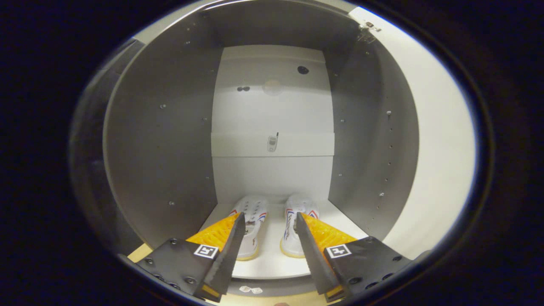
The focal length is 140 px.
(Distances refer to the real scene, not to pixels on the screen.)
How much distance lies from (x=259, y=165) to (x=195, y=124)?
0.201 m

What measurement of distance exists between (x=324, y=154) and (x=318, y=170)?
53 mm

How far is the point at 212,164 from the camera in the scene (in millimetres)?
352

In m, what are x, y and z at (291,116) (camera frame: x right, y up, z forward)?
(0.044, 0.131, 0.361)

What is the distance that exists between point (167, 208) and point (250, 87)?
14.91 inches

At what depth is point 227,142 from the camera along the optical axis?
35.1 cm

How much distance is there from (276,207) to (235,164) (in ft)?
0.570

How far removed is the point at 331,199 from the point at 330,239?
332mm

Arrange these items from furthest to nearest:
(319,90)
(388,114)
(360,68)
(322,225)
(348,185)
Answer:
(319,90) → (348,185) → (360,68) → (388,114) → (322,225)

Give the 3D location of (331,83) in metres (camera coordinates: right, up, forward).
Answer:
(0.171, 0.264, 0.346)

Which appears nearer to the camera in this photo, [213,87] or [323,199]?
[213,87]

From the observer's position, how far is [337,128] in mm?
353

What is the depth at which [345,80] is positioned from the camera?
0.268 m

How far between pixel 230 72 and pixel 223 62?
60 mm

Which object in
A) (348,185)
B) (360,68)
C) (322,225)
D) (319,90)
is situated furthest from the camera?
(319,90)

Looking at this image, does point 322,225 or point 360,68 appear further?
point 360,68

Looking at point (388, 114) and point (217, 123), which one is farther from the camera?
point (217, 123)

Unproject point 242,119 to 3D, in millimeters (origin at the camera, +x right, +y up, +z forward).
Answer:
(-87, 119, 350)

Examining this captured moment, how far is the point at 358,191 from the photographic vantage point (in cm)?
25.9

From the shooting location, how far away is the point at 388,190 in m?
0.169

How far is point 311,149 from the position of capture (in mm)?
375

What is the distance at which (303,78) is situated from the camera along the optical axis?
0.351 m

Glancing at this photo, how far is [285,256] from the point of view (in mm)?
174
